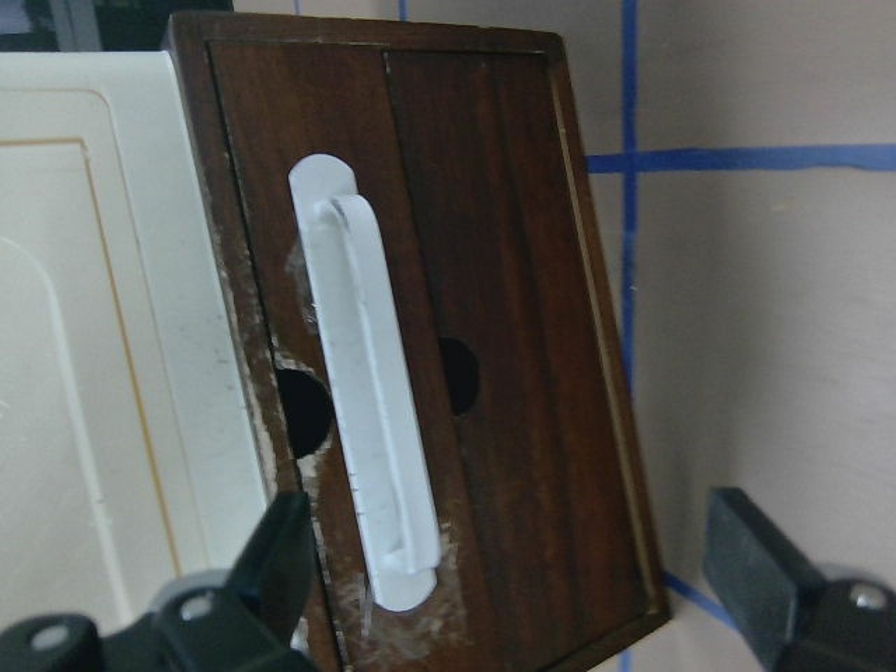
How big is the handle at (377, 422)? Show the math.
True span ~ 20.4 cm
Edge pixels: (324, 156), (414, 605)
Span in pixels = sqrt((414 - 324)**2 + (605 - 156)**2) = 458 px
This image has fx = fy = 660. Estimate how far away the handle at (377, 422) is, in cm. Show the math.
Distance = focal length * true span / span in pixels = 660 * 20.4 / 458 = 29.4 cm
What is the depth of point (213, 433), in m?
0.265
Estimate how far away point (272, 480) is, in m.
0.270
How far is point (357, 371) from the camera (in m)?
0.281
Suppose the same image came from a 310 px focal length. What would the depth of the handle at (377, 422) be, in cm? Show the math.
Distance = focal length * true span / span in pixels = 310 * 20.4 / 458 = 13.8 cm
